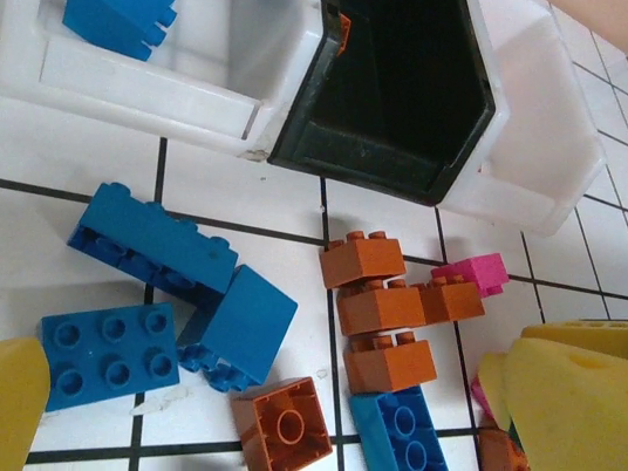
To be in the horizontal centre of the wrist-camera image, the flat blue brick seen at x=108, y=355 would need to be nudged to the right.
The side of the image the flat blue brick seen at x=108, y=355 must move toward to reach the blue cube seen at x=243, y=325 is the right.
If the robot picked up the orange brick seen at x=281, y=424, it would carry it to the flat blue brick seen at x=108, y=355 by moving it to the left in the frame.
The way the orange brick seen at x=281, y=424 must go, vertically in the frame, to land at the blue cube seen at x=243, y=325 is up.
